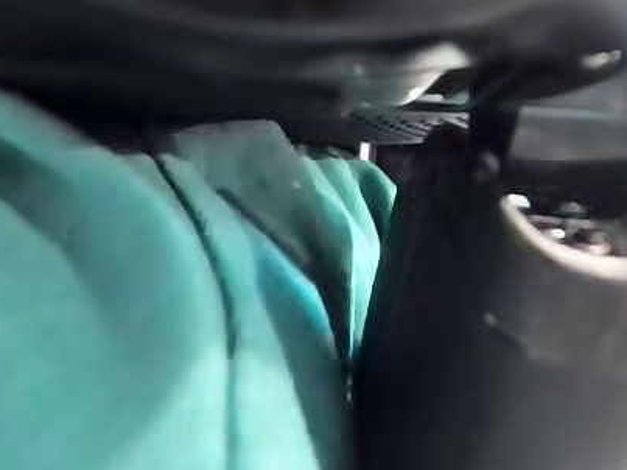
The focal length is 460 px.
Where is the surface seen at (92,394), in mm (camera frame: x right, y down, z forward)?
(-26, 19, 53)

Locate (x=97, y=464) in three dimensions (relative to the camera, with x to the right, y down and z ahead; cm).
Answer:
(-2.4, 2.5, 4.9)

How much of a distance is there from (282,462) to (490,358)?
29 millimetres

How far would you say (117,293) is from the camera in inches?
2.37

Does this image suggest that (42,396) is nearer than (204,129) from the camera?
Yes

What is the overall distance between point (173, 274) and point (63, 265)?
16mm

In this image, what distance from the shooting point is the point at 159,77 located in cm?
6.1

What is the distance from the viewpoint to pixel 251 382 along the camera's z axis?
6.3 centimetres

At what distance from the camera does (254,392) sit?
63 millimetres

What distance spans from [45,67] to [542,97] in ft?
0.200

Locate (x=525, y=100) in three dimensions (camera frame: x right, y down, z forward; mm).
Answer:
(24, -15, 54)

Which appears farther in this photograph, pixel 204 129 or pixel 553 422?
pixel 204 129

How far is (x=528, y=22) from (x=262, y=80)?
0.031 meters

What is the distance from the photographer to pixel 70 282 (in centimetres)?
6.1

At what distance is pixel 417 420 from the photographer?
0.061 metres

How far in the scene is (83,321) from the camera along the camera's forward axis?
58 mm

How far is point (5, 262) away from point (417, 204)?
54 millimetres

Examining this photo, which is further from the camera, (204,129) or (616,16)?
(204,129)

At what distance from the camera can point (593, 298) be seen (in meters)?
0.049

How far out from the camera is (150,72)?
60 millimetres
